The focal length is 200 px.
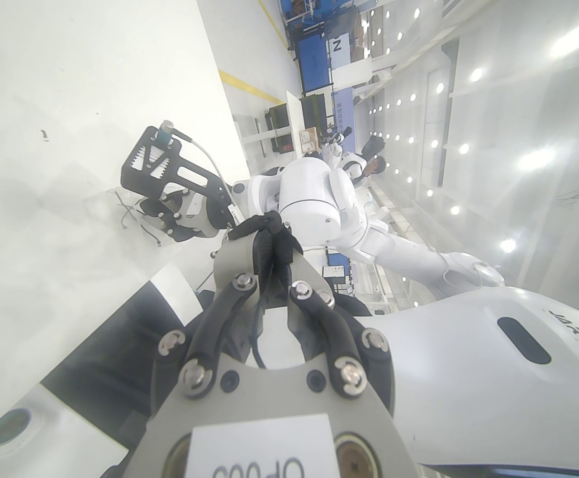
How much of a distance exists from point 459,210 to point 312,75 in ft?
15.110

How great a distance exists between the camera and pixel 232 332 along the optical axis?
7.9cm

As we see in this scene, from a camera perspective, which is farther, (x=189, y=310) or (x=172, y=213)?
(x=189, y=310)

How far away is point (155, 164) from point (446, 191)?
242.05 inches

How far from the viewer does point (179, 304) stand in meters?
0.754

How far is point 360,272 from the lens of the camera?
6083 mm

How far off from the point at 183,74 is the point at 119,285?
457 millimetres

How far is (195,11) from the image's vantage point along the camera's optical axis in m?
0.510

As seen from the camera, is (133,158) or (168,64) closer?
(133,158)

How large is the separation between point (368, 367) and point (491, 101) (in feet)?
18.826

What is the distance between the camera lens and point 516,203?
3415mm

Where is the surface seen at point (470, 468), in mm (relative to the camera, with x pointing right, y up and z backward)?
(240, -289, -252)

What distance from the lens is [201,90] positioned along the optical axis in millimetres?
503

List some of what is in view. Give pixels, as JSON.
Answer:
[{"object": "thin black strand", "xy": [256, 347]}]

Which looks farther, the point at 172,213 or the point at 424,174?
the point at 424,174

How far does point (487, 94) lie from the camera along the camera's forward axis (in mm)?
3658

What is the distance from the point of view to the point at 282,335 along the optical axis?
392 millimetres

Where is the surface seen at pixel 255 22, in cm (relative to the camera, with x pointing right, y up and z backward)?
(-33.6, 310.9, -292.7)
